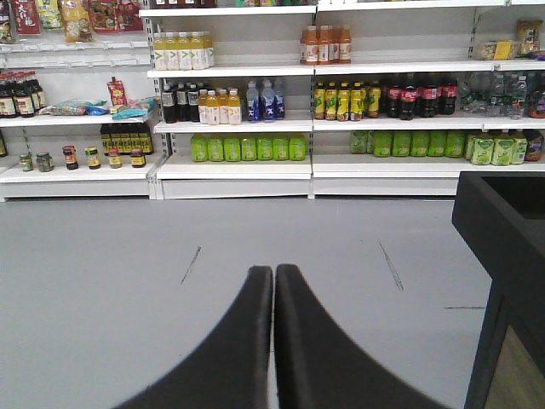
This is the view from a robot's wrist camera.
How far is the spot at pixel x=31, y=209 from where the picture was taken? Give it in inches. around 94.5 in
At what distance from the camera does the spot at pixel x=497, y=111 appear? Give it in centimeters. around 227.9 cm
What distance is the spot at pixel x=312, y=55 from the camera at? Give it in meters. around 2.259 m
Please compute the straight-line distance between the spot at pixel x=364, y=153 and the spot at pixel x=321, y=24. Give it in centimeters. around 79.5 cm
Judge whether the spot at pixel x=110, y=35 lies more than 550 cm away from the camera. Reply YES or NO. NO
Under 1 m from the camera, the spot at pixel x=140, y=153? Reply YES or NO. NO
